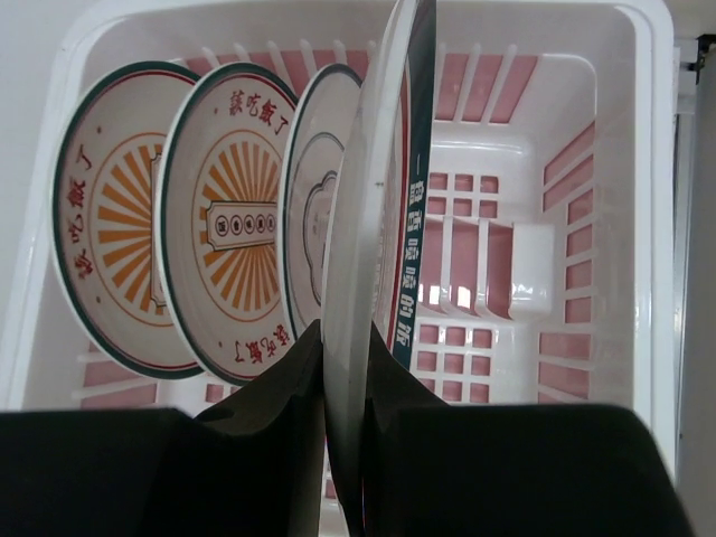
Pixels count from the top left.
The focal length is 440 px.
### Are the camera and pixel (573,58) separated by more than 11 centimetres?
yes

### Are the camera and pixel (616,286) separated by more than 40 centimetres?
no

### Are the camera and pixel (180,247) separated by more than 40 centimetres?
no

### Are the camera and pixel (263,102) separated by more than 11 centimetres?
yes

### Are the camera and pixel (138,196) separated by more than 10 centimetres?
yes

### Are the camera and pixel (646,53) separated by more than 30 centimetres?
no

